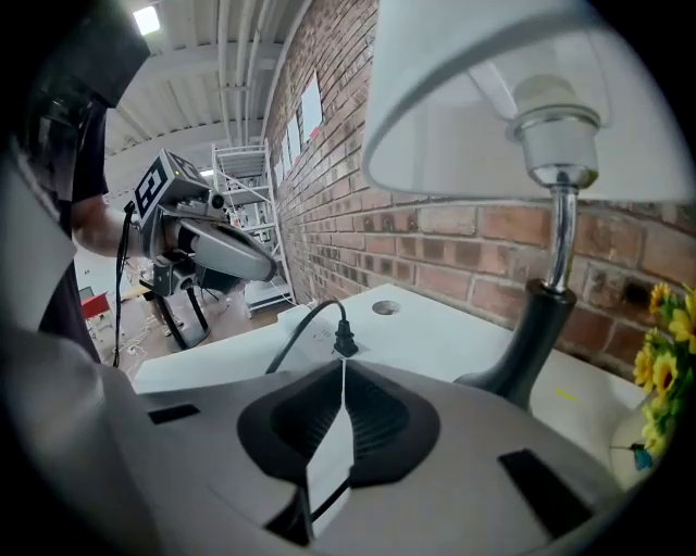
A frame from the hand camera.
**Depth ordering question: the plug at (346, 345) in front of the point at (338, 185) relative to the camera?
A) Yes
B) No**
A) Yes

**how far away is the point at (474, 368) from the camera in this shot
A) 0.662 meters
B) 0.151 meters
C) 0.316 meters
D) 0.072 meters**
B) 0.151 meters

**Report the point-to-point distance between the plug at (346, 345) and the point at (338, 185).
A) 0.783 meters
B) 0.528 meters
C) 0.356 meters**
B) 0.528 meters

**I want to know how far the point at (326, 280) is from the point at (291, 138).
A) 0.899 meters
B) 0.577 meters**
A) 0.899 meters

